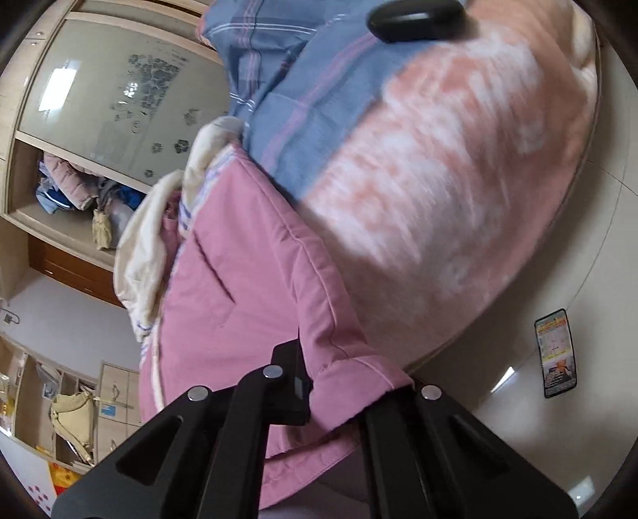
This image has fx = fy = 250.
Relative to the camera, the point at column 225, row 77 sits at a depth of 879 mm.
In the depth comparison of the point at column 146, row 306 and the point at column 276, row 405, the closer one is the point at column 276, row 405.
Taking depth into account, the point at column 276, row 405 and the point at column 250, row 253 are 121 mm apart.
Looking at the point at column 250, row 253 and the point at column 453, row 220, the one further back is the point at column 250, row 253.
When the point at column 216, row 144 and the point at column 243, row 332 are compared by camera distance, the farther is the point at column 216, row 144.
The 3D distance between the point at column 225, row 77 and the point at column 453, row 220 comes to 1253 mm.
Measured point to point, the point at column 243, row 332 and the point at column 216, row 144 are 267 mm apart.
